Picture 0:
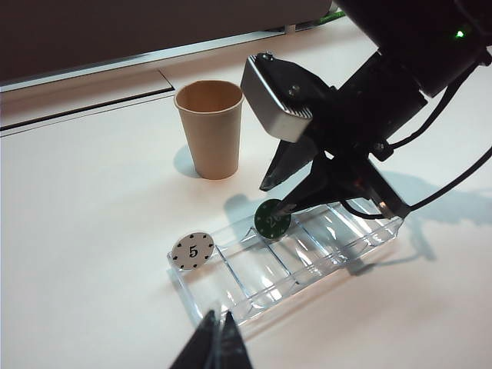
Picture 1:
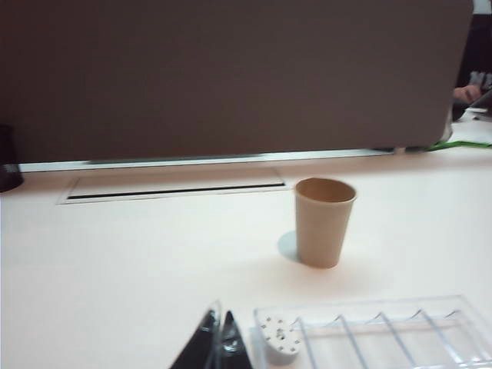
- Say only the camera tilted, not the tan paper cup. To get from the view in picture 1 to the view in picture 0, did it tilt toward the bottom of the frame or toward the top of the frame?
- Toward the bottom of the frame
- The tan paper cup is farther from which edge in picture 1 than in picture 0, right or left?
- Left
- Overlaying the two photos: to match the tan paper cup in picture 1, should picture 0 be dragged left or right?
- Right
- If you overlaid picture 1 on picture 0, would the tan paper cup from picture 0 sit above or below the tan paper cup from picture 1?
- Above
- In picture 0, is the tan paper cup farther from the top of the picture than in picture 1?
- No
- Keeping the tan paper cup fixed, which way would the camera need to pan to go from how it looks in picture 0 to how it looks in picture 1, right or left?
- Left
